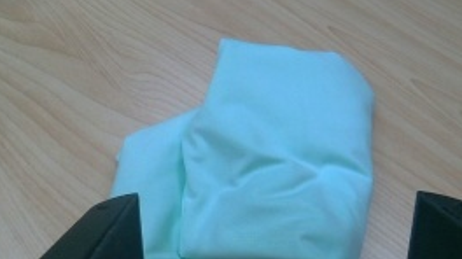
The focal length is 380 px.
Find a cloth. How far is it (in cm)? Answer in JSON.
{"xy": [272, 181], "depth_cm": 17.1}
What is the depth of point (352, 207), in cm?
16.8
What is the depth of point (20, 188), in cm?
20.7
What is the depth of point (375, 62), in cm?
27.6
